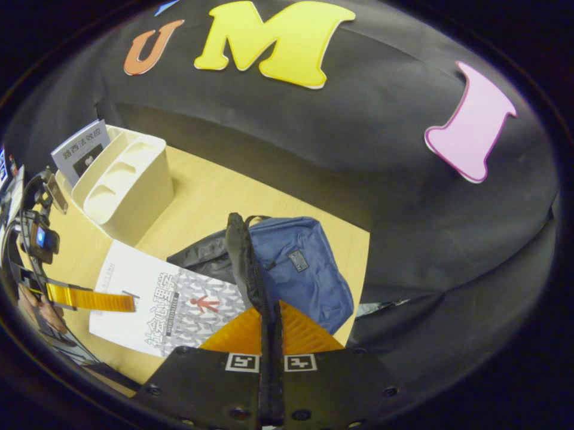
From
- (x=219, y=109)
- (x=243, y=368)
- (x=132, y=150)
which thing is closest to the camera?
(x=243, y=368)

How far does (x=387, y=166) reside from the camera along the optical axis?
35.3 centimetres

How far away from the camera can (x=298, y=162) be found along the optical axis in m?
0.448

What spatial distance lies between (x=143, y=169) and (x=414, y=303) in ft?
2.922

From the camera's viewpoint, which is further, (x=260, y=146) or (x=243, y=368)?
(x=260, y=146)

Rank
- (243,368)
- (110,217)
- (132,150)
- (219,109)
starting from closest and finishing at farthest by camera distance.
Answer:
(243,368), (110,217), (132,150), (219,109)

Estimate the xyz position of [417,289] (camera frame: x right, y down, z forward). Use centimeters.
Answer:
(43.9, 26.2, 50.0)

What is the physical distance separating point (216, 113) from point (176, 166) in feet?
0.805

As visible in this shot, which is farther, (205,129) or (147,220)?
(205,129)

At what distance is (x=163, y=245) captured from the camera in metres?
0.386

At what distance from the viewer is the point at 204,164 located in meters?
0.569

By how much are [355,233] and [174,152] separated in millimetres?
660

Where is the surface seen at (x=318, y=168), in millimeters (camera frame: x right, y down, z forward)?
(73, -123, 437)

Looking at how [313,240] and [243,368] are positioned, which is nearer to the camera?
[243,368]

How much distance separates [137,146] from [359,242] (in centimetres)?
63.2

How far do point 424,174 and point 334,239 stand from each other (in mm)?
301

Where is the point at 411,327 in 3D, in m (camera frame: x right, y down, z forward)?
(0.444, 0.413, 0.462)

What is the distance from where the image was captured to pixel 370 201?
17.63 inches

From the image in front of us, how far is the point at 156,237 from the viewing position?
1.281 ft

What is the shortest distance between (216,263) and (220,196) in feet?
0.789

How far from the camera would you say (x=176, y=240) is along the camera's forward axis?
403 mm

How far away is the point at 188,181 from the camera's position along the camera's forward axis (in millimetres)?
514

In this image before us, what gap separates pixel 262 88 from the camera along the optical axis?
32.1 centimetres
